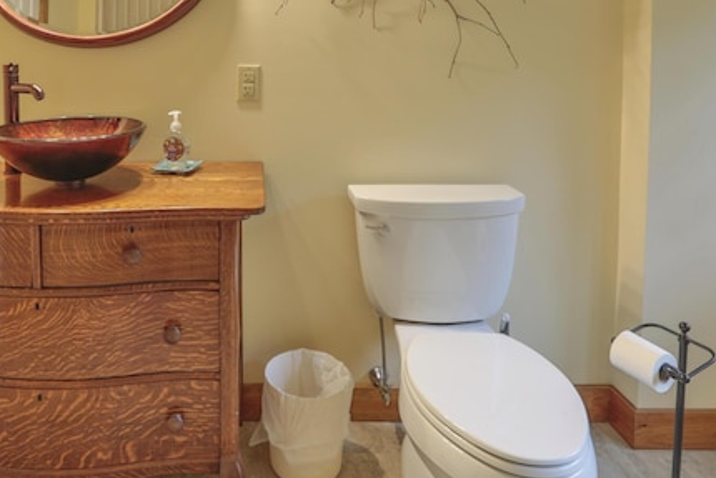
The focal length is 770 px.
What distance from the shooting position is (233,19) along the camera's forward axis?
2174 millimetres

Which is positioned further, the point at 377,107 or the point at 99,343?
the point at 377,107

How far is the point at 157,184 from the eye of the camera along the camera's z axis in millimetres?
1909

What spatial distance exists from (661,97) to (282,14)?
106 cm

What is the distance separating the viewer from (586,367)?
2.47 meters

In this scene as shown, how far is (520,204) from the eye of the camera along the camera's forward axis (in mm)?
2068

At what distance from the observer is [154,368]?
175 centimetres

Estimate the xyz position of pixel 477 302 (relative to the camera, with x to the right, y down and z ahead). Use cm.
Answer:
(31, 17, 208)

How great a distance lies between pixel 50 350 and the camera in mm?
1696

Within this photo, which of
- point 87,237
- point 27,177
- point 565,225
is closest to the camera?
point 87,237

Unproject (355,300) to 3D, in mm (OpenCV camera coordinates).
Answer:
(-10, 187, 2366)

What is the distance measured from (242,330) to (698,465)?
1.34 metres

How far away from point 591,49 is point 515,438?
131cm

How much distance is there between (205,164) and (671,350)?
1.43m

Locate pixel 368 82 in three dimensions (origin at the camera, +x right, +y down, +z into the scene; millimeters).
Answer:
(29, -452, 2247)

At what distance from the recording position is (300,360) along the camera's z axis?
7.42ft

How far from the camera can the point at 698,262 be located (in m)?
2.27

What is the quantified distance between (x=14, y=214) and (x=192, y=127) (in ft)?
2.37

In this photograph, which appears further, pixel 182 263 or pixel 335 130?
pixel 335 130

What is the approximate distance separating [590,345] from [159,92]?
1.51 metres

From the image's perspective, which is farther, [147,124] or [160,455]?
[147,124]

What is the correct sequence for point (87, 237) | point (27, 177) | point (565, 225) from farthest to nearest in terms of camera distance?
point (565, 225) > point (27, 177) > point (87, 237)

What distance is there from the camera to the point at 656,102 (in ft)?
7.13
